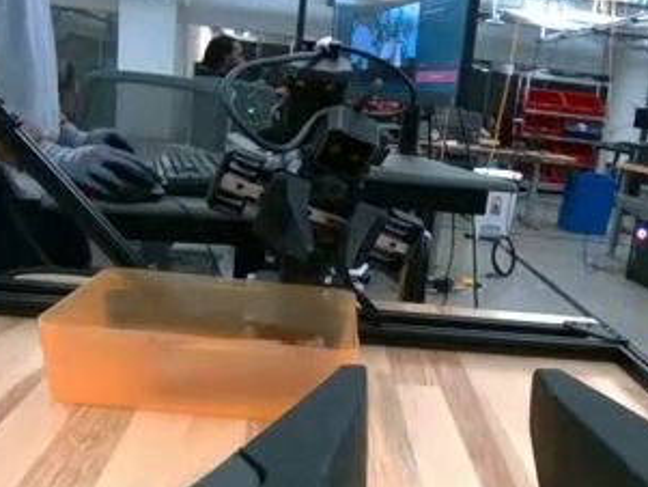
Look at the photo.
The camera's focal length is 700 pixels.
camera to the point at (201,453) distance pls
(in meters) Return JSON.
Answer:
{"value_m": 0.51}
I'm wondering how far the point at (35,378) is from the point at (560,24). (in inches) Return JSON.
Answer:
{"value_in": 211}
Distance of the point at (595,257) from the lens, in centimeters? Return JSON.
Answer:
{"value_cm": 544}
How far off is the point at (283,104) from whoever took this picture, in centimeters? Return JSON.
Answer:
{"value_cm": 64}
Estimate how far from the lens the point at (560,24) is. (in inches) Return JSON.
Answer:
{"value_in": 206}
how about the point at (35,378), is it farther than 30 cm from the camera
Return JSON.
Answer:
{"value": true}
